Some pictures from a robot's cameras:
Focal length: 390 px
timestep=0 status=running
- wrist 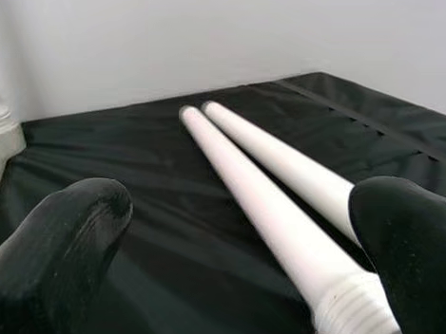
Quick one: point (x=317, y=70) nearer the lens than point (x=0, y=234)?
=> No
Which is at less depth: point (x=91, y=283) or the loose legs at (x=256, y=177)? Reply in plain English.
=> Point (x=91, y=283).
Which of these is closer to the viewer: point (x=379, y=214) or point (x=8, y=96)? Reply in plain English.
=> I'd say point (x=379, y=214).
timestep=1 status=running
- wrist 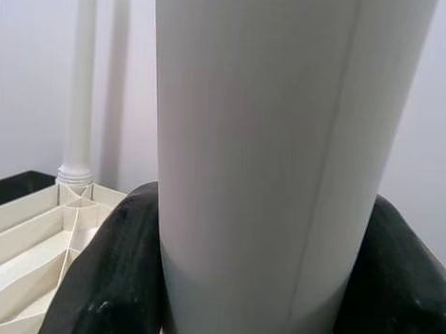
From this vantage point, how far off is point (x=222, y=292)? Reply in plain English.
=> About 61 millimetres.
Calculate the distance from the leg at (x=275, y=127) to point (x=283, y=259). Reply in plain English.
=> Around 20 millimetres, point to point.
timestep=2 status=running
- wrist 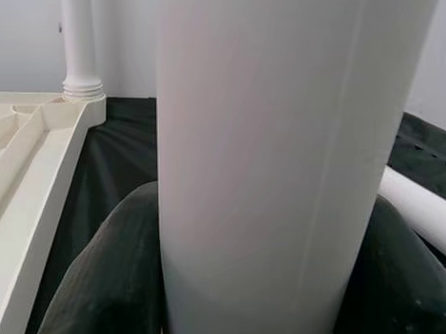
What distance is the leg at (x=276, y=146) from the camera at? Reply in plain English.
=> The leg at (x=276, y=146) sits about 53 millimetres away.
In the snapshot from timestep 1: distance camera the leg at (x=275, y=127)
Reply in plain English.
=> That's 54 millimetres.
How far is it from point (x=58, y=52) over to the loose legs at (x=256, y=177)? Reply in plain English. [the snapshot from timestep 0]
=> Close to 350 millimetres.
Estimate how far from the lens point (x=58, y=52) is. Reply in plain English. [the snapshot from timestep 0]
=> Somewhere near 512 millimetres.
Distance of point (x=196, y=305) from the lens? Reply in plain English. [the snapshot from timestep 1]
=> 64 millimetres.
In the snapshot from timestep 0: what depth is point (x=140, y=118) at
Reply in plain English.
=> Close to 548 millimetres.
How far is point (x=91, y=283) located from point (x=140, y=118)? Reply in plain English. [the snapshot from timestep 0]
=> About 492 millimetres.
